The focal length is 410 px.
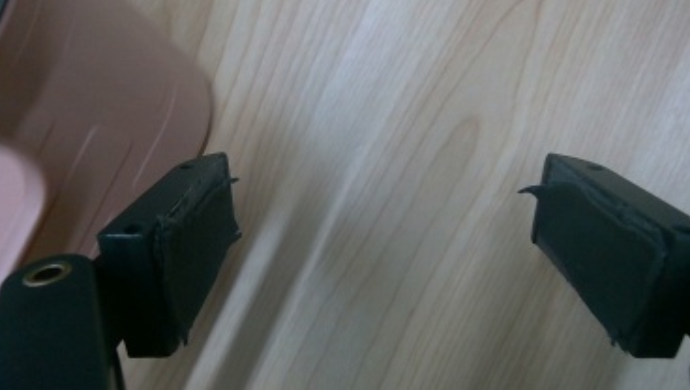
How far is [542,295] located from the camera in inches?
4.25

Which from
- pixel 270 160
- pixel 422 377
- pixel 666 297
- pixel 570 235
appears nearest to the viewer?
pixel 666 297

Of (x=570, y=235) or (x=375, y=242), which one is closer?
(x=570, y=235)

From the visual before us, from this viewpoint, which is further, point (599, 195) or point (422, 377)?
point (422, 377)

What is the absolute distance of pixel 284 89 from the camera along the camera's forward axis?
0.140 meters

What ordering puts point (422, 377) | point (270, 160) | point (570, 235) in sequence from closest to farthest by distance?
point (570, 235), point (422, 377), point (270, 160)

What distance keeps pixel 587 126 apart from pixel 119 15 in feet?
0.416

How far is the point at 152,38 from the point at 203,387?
10.6 cm

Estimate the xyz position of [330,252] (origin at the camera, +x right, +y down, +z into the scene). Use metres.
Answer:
(-0.004, 0.017, 0.126)

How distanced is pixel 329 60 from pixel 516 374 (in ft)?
0.361

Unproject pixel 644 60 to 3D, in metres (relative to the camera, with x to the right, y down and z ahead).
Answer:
(0.084, -0.038, 0.110)

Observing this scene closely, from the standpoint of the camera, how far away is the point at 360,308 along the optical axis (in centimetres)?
12.1

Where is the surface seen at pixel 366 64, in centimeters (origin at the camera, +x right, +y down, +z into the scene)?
(0.7, -4.3, 13.3)

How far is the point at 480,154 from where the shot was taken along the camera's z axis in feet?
0.389

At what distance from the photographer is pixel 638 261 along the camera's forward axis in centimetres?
6.8

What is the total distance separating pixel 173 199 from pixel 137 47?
50 mm

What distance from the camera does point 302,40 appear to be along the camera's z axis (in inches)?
5.57

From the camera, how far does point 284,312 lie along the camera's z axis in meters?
0.127

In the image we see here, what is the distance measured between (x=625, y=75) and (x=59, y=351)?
140mm

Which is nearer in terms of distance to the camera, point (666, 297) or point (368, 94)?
point (666, 297)

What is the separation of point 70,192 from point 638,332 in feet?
0.399

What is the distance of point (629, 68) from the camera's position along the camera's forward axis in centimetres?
11.1

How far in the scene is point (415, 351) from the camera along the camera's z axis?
0.376 ft
